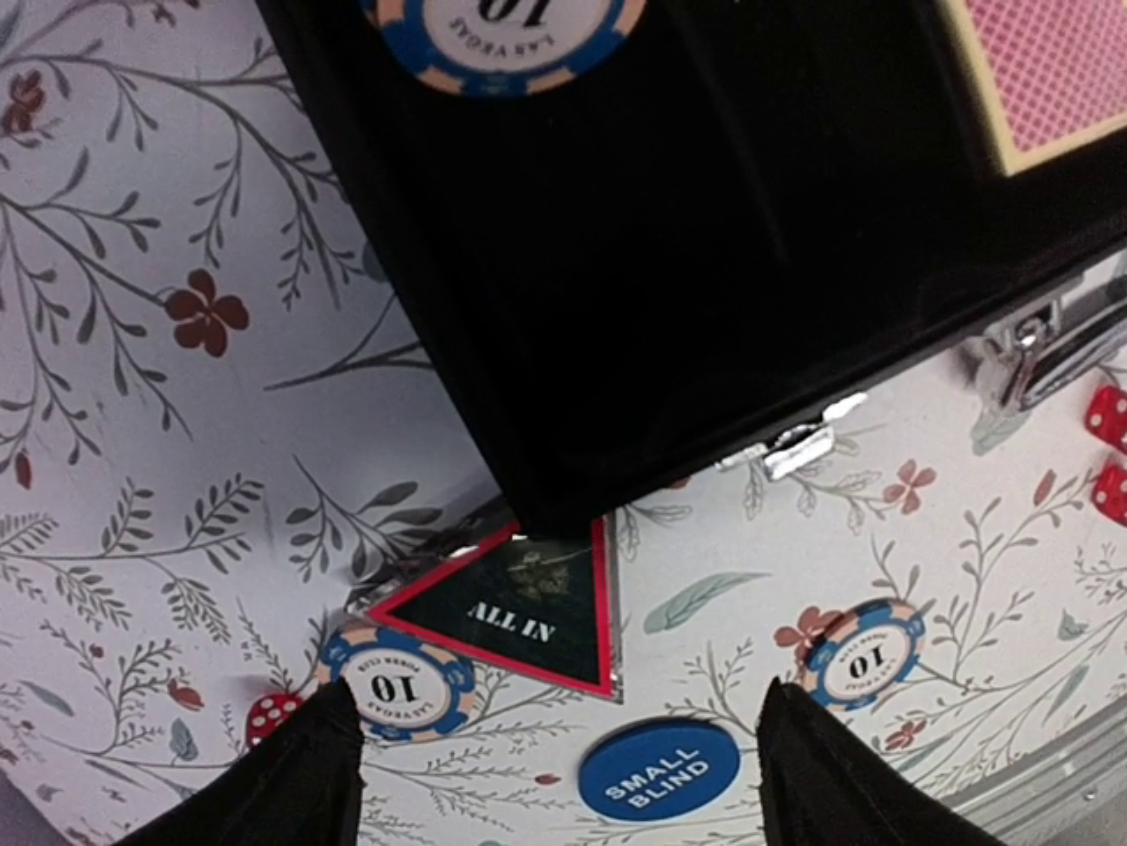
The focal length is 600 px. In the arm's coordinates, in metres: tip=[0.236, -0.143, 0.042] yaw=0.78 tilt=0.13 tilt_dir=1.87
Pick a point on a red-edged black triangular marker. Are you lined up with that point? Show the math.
Red-edged black triangular marker: pixel (520, 608)
Spot straight below the gripper: (551, 613)
Offset right in the image ~ -0.007 m
Offset up in the image ~ 0.001 m
Image right, in the arm's axes = (cos(yaw), sin(yaw)) = (cos(0.78), sin(0.78)) = (0.711, 0.703)
Image up, in the arm's axes = (-sin(yaw), cos(yaw)) = (-0.703, 0.711)
Move = offset right * image right + offset up * image up = -0.007 * (0.711, 0.703) + 0.001 * (-0.703, 0.711) = (-0.006, -0.004) m
Target = tip + move = (0.236, -0.143) + (-0.006, -0.004) = (0.230, -0.147) m
Distance to move = sqrt((-0.006)**2 + (-0.004)**2) = 0.007 m
Lined up (within 0.02 m)? 0.007 < 0.02, so yes
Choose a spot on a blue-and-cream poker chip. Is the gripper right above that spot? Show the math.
Blue-and-cream poker chip: pixel (397, 677)
Spot straight below the gripper: (551, 613)
Offset right in the image ~ -0.037 m
Offset up in the image ~ -0.024 m
Image right, in the arm's axes = (cos(yaw), sin(yaw)) = (cos(0.78), sin(0.78)) = (0.711, 0.703)
Image up, in the arm's axes = (-sin(yaw), cos(yaw)) = (-0.703, 0.711)
Move = offset right * image right + offset up * image up = -0.037 * (0.711, 0.703) + (-0.024) * (-0.703, 0.711) = (-0.009, -0.043) m
Target = tip + move = (0.236, -0.143) + (-0.009, -0.043) = (0.227, -0.186) m
Distance to move = sqrt((-0.009)**2 + (-0.043)**2) = 0.044 m
Lined up (within 0.02 m)? 0.044 >= 0.02, so no
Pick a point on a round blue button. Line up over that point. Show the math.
Round blue button: pixel (661, 772)
Spot straight below the gripper: (551, 613)
Offset right in the image ~ 0.032 m
Offset up in the image ~ -0.070 m
Image right, in the arm's axes = (cos(yaw), sin(yaw)) = (cos(0.78), sin(0.78)) = (0.711, 0.703)
Image up, in the arm's axes = (-sin(yaw), cos(yaw)) = (-0.703, 0.711)
Move = offset right * image right + offset up * image up = 0.032 * (0.711, 0.703) + (-0.070) * (-0.703, 0.711) = (0.072, -0.027) m
Target = tip + move = (0.236, -0.143) + (0.072, -0.027) = (0.308, -0.170) m
Distance to move = sqrt(0.072**2 + (-0.027)**2) = 0.077 m
Lined up to begin with (within 0.02 m)? 0.077 >= 0.02, so no
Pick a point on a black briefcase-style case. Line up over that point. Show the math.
Black briefcase-style case: pixel (705, 265)
Spot straight below the gripper: (551, 613)
Offset right in the image ~ 0.025 m
Offset up in the image ~ 0.072 m
Image right, in the arm's axes = (cos(yaw), sin(yaw)) = (cos(0.78), sin(0.78)) = (0.711, 0.703)
Image up, in the arm's axes = (-sin(yaw), cos(yaw)) = (-0.703, 0.711)
Move = offset right * image right + offset up * image up = 0.025 * (0.711, 0.703) + 0.072 * (-0.703, 0.711) = (-0.033, 0.069) m
Target = tip + move = (0.236, -0.143) + (-0.033, 0.069) = (0.203, -0.074) m
Distance to move = sqrt((-0.033)**2 + 0.069**2) = 0.076 m
Lined up to begin with (within 0.02 m)? 0.076 >= 0.02, so no
